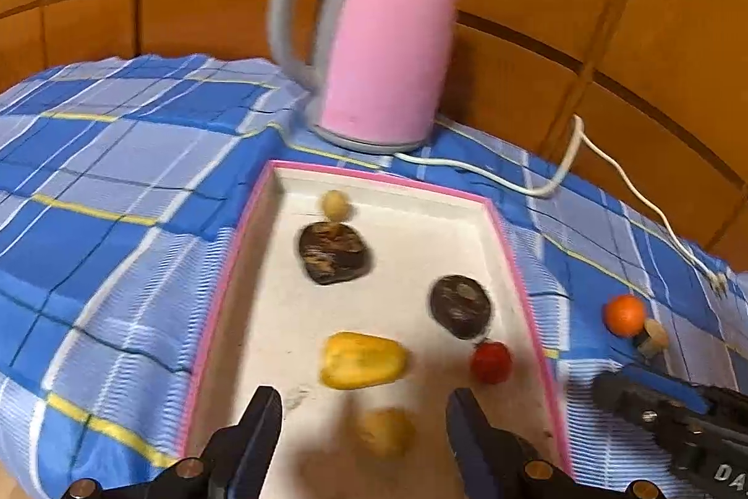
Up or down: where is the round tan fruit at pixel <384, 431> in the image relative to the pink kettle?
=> down
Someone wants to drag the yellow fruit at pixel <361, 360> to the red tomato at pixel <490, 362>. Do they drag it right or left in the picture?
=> right
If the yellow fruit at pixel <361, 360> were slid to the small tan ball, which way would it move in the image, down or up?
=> up
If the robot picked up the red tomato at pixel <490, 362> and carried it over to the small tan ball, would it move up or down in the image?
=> up
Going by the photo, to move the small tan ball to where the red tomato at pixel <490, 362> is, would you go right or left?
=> right
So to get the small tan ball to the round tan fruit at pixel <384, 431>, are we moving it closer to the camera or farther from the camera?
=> closer
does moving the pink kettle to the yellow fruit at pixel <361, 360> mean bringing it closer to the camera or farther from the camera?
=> closer
